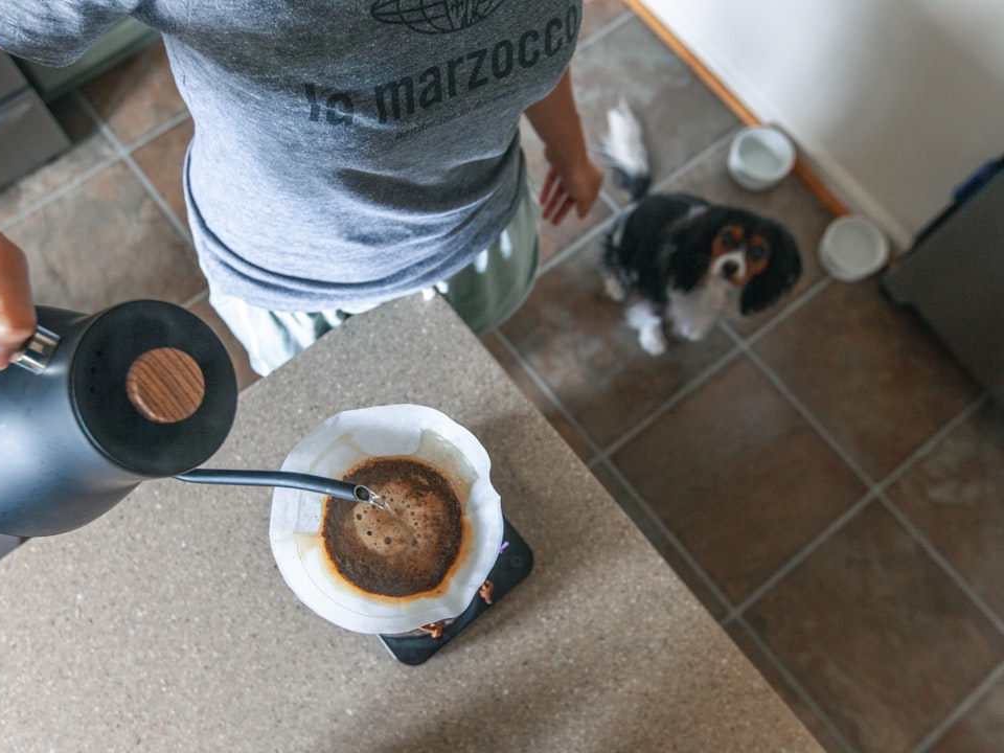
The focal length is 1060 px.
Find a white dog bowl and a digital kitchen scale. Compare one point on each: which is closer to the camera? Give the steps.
White dog bowl: at (852, 249), depth ≈ 163.4 cm
Digital kitchen scale: at (501, 584), depth ≈ 80.9 cm
Depths: 80.9 < 163.4
Answer: digital kitchen scale
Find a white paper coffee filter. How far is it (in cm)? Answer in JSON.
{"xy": [342, 458], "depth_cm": 78.9}
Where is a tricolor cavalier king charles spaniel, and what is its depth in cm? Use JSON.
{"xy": [687, 252], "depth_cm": 142.1}
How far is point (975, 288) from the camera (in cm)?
141.4
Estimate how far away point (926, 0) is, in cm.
130.8
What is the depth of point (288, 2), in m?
0.676
